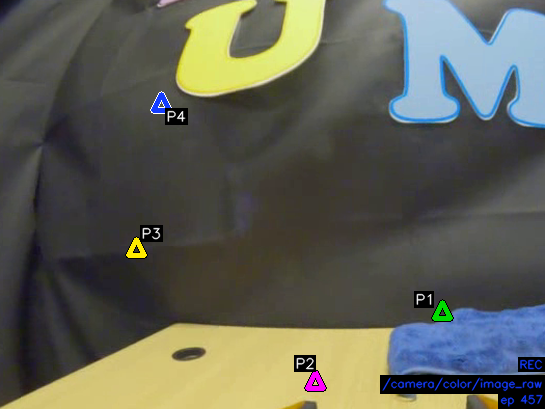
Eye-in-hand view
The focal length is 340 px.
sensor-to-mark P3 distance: 66 cm
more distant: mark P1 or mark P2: mark P1
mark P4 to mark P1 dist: 71 cm
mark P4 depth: 65 cm
